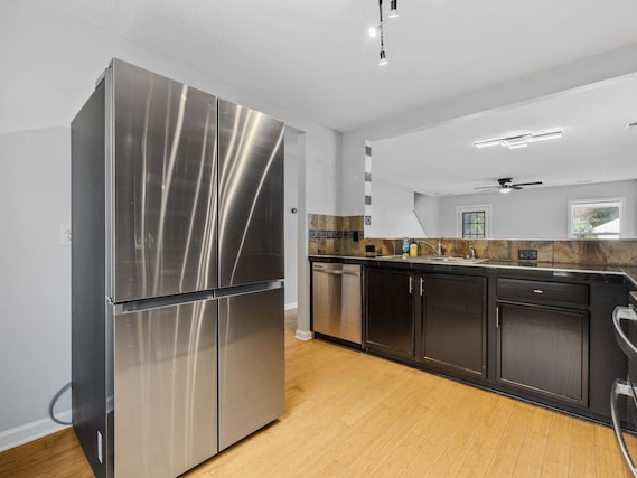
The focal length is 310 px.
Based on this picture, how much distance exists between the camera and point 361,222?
3758 mm

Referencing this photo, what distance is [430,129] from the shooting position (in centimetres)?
351

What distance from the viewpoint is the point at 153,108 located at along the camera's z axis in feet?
4.35

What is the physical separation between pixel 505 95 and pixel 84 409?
12.1ft

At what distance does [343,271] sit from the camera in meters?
3.26

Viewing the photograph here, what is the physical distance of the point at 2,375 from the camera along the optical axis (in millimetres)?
1628

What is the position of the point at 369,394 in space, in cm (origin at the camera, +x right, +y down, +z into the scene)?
(37, 114, 232)

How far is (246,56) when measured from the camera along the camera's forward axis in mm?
2326

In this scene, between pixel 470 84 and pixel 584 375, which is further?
pixel 470 84

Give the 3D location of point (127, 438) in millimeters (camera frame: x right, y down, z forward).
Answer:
(-777, 807, 1247)

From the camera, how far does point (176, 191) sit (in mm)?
1390

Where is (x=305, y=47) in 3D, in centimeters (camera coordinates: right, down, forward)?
(-10, -135, 222)

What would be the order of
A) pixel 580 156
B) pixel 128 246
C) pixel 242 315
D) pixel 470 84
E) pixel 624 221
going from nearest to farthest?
pixel 128 246, pixel 242 315, pixel 470 84, pixel 580 156, pixel 624 221

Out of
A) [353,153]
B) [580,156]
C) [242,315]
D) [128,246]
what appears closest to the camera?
[128,246]

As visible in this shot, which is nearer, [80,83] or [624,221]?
[80,83]

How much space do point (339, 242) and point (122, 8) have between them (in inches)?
115

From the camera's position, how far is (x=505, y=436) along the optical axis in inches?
73.3

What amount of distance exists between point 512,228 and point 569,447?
733 cm

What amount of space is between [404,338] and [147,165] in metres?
2.46

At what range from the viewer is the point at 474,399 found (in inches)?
90.1

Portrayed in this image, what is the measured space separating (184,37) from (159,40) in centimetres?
19

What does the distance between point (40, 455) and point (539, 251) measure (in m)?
3.71

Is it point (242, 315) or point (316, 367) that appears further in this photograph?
point (316, 367)
